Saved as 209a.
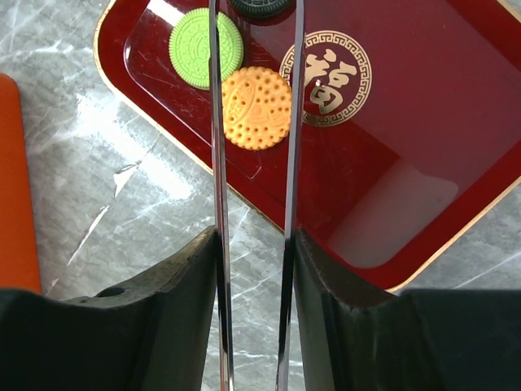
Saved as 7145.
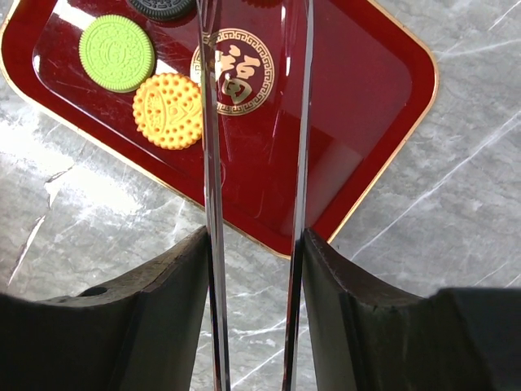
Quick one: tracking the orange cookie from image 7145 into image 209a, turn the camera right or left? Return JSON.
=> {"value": "right"}
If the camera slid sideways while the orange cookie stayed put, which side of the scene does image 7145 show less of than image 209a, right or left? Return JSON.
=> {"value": "left"}
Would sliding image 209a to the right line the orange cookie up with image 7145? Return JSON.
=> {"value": "no"}
